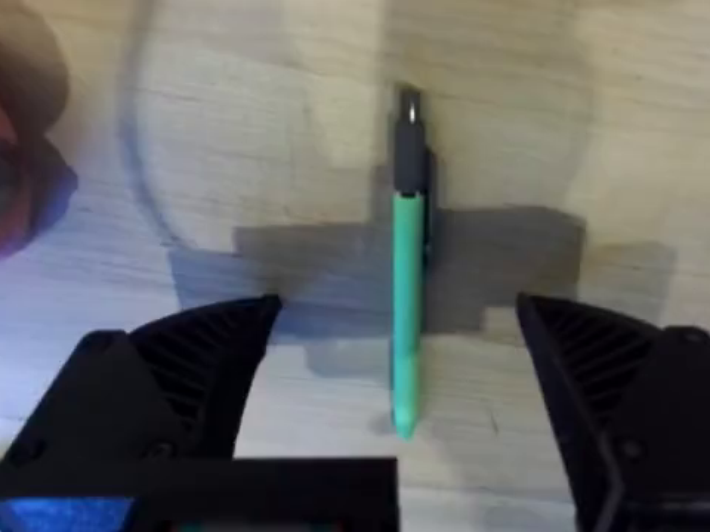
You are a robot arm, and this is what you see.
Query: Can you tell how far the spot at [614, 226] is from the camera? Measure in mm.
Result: That's 190mm.
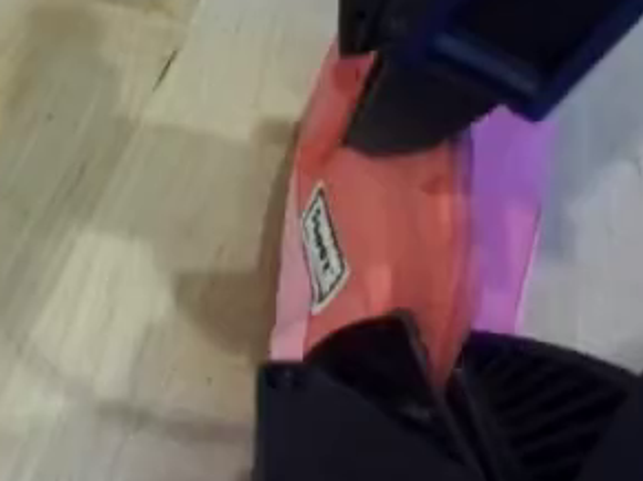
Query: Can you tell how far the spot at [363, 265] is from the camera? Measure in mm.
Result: That's 195mm.
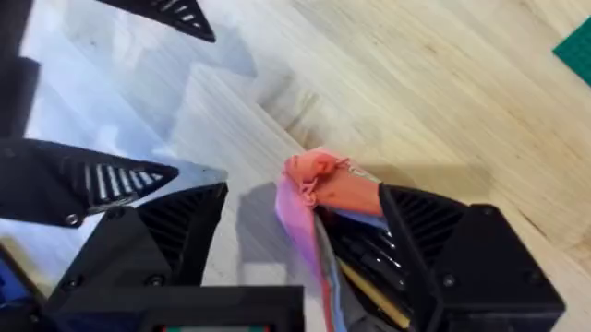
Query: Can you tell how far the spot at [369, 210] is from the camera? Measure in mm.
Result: That's 215mm.
